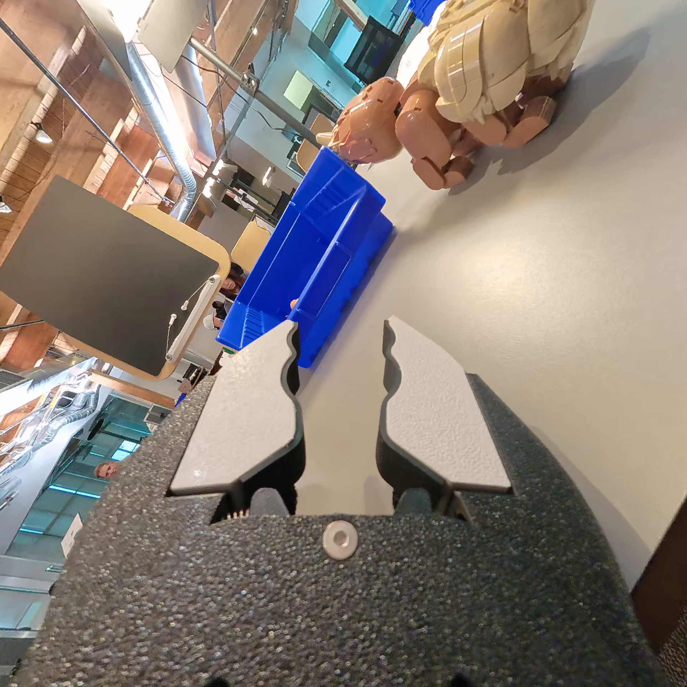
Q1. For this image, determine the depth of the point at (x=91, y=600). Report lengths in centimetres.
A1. I'd estimate 4.6 centimetres.

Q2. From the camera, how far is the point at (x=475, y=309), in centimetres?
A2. It's 15.2 centimetres away.

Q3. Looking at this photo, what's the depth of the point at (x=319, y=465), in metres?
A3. The camera is 0.211 metres from the point at (x=319, y=465).

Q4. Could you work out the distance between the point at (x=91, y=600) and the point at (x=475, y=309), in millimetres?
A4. Estimated: 163 millimetres.

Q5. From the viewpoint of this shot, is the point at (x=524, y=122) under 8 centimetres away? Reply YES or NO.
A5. NO

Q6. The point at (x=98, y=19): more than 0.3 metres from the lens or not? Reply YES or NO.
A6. YES

